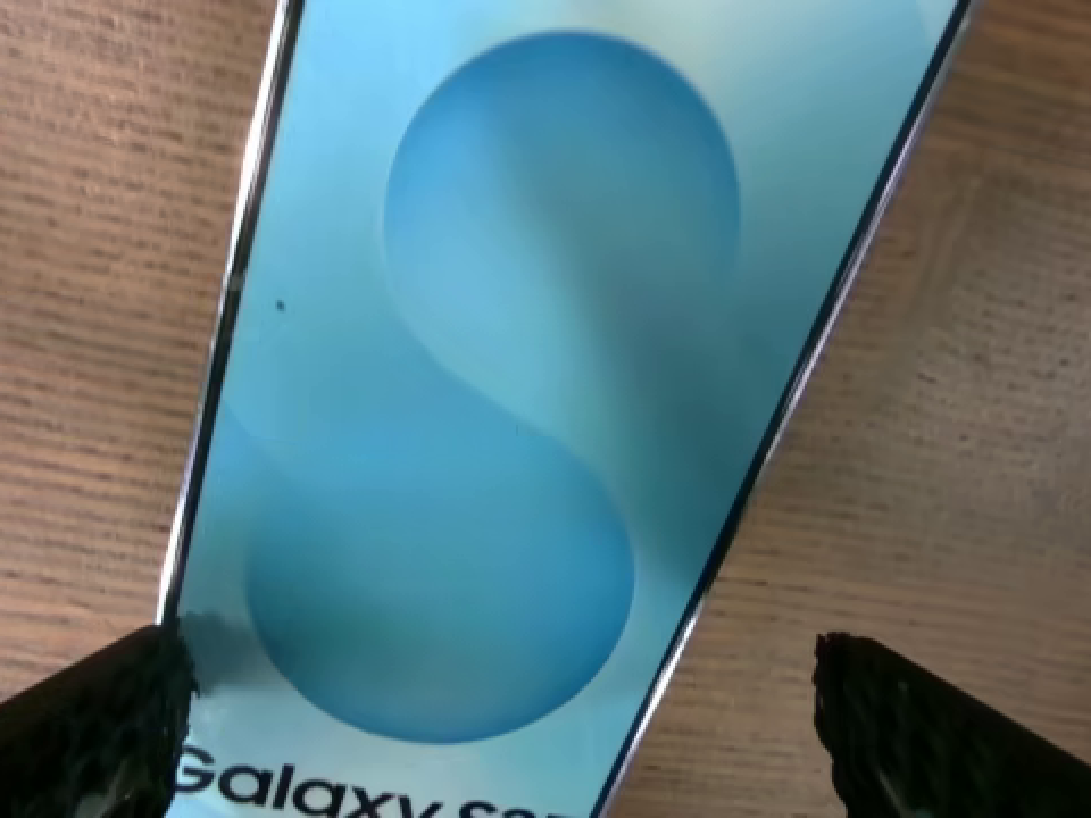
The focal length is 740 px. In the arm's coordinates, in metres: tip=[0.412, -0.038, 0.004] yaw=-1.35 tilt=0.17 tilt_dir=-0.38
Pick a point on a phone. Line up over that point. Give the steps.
Phone: pixel (564, 192)
Spot straight below the gripper: (505, 637)
Gap right in the image ≈ 0.006 m
Gap up in the image ≈ 0.059 m
Image right, in the arm's axes = (cos(yaw), sin(yaw)) = (cos(-1.35), sin(-1.35)) = (0.219, -0.976)
Image up, in the arm's axes = (-sin(yaw), cos(yaw)) = (0.976, 0.219)
Move = gap right × image right + gap up × image up = 0.006 × (0.219, -0.976) + 0.059 × (0.976, 0.219) = (0.059, 0.007) m
New position = tip + move = (0.412, -0.038) + (0.059, 0.007) = (0.471, -0.031) m
Length of the move = √(0.059² + 0.007²) = 0.059 m
Lined up before the move (within 0.02 m)? 0.059 ≥ 0.02, so no
